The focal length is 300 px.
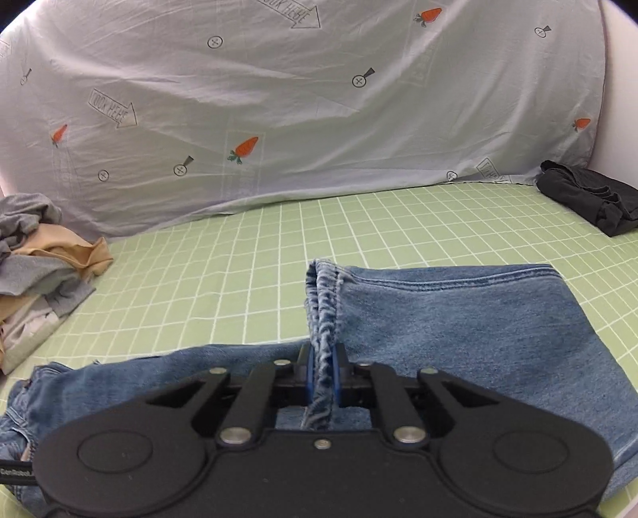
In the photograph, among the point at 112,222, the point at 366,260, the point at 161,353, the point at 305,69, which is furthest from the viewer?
the point at 112,222

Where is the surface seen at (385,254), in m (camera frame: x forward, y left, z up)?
(0.379, -0.077, 0.032)

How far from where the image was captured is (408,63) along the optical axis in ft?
1.499

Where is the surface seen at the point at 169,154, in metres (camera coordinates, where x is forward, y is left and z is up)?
(0.488, 0.305, 0.246)

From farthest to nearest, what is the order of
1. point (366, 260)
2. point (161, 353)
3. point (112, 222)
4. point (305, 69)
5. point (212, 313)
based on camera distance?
point (112, 222) → point (305, 69) → point (366, 260) → point (212, 313) → point (161, 353)

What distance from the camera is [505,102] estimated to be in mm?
476

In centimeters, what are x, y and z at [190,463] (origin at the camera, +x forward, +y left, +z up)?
(4.5, 2.6, -3.5)

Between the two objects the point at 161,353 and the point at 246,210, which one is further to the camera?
the point at 246,210

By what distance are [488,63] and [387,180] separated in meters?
0.366

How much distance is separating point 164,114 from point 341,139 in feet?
1.157

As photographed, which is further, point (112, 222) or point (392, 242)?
point (112, 222)

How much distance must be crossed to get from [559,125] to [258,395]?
2.695ft

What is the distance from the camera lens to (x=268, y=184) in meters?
0.571

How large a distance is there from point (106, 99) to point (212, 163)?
0.933 ft

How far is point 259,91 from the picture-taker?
464 millimetres

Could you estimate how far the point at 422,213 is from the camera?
472 millimetres

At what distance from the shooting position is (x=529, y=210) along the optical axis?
1.506 feet

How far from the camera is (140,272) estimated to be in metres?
0.421

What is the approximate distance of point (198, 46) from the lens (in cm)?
39.0

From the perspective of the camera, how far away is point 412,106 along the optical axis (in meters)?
0.515

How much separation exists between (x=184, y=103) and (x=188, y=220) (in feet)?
0.788

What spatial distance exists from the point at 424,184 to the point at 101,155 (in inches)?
27.24
